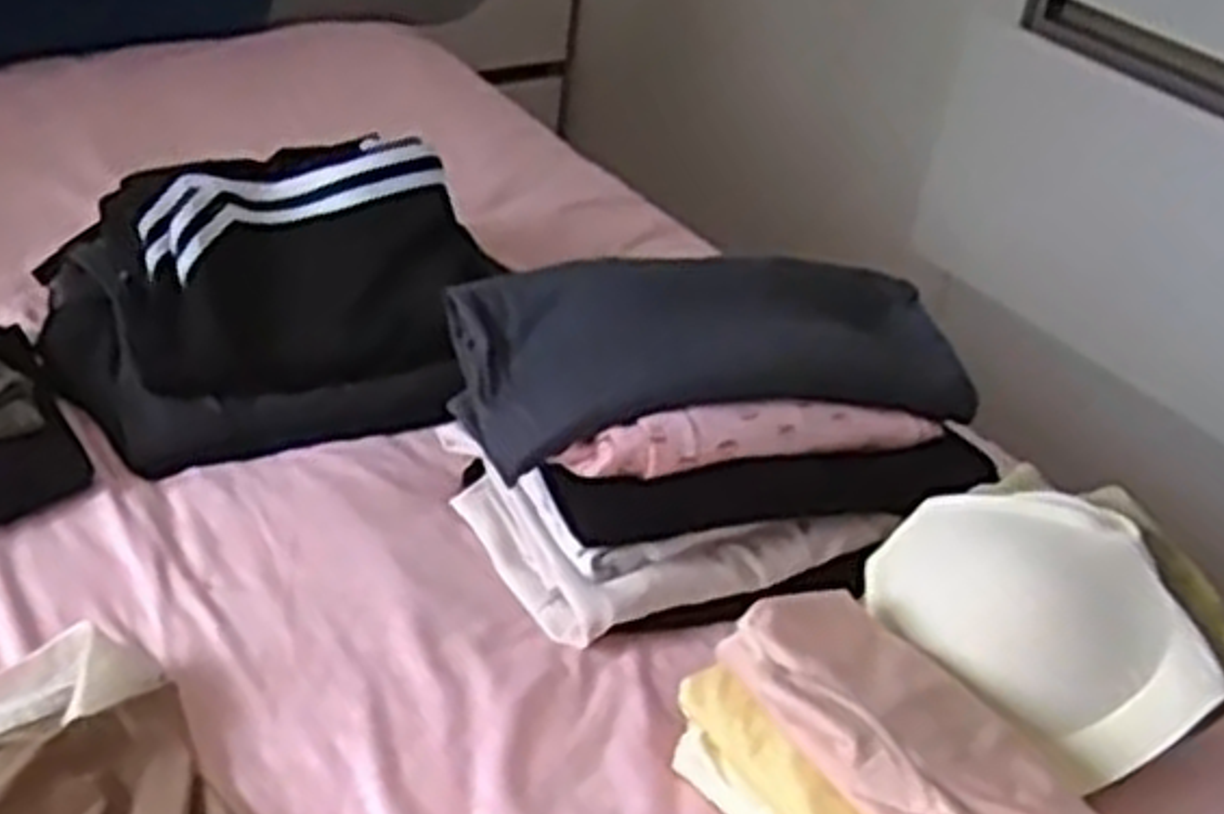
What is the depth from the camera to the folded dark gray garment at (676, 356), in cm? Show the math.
Edges: (454, 403), (949, 339)
Physical size across the view ~ 31.1 cm
Size in pixels = sqrt((949 - 454)**2 + (403 - 339)**2) = 499 px
Focal length ~ 1470 px
Distance = focal length * physical size / size in pixels = 1470 * 31.1 / 499 = 91.6 cm
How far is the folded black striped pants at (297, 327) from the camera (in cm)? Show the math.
Edges: (38, 356), (501, 268)
Physical size across the view ~ 33.6 cm
Size in pixels = sqrt((501 - 38)**2 + (356 - 268)**2) = 471 px
Distance = focal length * physical size / size in pixels = 1470 * 33.6 / 471 = 104.9 cm
